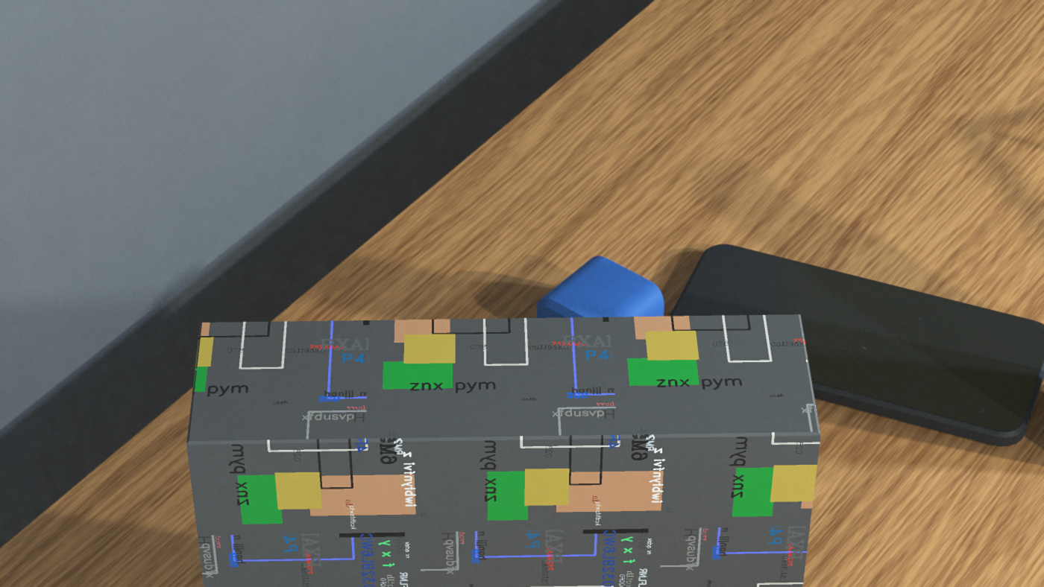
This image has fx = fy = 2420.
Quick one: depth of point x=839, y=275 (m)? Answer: 1.050 m.
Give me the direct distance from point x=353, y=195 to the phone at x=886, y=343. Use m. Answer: 0.304 m.
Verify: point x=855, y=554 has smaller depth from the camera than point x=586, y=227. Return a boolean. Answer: True
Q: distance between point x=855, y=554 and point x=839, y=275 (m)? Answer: 0.157 m.
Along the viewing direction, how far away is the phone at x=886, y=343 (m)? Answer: 1.017 m.
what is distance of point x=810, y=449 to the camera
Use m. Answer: 0.768 m.
